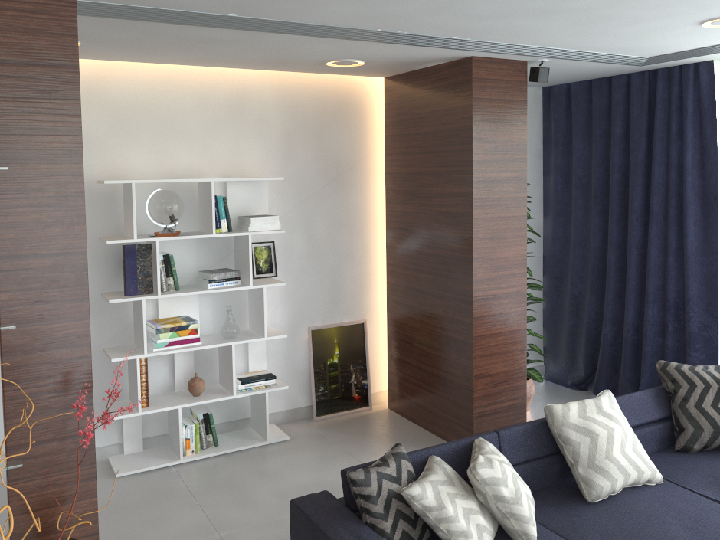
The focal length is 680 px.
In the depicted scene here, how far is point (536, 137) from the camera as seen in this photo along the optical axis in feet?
19.1

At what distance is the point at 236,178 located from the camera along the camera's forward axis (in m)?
4.35

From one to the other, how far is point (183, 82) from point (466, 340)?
252cm

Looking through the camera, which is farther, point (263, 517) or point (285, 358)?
point (285, 358)

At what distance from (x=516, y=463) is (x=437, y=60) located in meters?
2.47

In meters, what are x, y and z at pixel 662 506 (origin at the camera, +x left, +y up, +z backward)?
(-1.36, -1.06, -3.16)

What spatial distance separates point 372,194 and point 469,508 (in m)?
2.89

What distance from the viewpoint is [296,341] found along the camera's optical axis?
16.6 feet

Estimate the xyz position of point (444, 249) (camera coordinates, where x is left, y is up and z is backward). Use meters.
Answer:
(-0.57, 0.14, -4.55)

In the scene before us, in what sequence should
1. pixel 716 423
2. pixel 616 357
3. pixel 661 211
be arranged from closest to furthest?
pixel 716 423 < pixel 661 211 < pixel 616 357

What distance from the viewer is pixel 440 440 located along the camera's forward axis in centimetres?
475

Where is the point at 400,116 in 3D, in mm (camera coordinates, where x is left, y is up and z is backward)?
(-298, 1115, -4861)

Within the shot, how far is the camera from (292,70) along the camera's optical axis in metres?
4.59

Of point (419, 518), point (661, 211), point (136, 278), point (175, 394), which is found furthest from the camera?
point (661, 211)

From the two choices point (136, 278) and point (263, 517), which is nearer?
point (263, 517)

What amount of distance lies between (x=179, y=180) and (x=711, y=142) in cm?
353

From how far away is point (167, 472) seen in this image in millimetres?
4292

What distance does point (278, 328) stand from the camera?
4.97 metres

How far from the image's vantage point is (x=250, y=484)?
4.13m

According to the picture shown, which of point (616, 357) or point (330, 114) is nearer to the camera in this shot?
point (330, 114)

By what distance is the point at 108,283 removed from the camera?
4.34 metres

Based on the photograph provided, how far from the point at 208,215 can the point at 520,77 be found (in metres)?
2.21

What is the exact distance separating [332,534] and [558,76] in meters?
3.87
